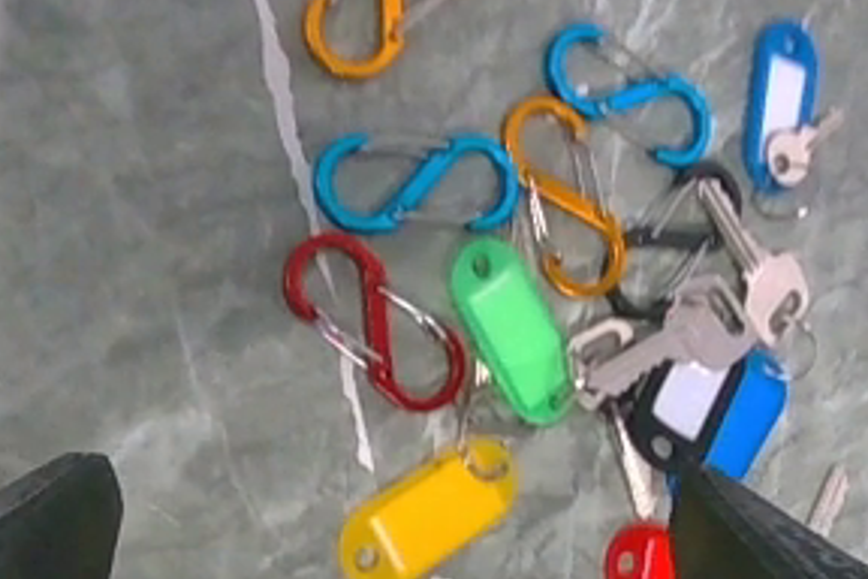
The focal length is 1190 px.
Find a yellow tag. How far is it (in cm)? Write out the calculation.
Position in the image: (450, 499)
Edges: (345, 574), (511, 455)
Size in the image = √((511 - 345)² + (574 - 455)²) = 204 px
Actual size ≈ 5.0 cm
Depth = focal length · actual size / size in the image = 1190 · 5.0 / 204 = 29.2 cm
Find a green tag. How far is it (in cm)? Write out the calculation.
Position in the image: (495, 294)
Edges: (470, 243), (558, 418)
Size in the image = √((558 - 470)² + (418 - 243)²) = 196 px
Actual size ≈ 4.8 cm
Depth = focal length · actual size / size in the image = 1190 · 4.8 / 196 = 29.1 cm
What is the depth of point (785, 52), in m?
0.327
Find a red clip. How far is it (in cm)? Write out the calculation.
Position in the image: (369, 354)
Edges: (296, 248), (453, 399)
Size in the image = √((453 - 296)² + (399 - 248)²) = 218 px
Actual size ≈ 5.1 cm
Depth = focal length · actual size / size in the image = 1190 · 5.1 / 218 = 27.8 cm
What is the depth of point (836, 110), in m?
0.335
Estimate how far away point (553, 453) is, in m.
0.297
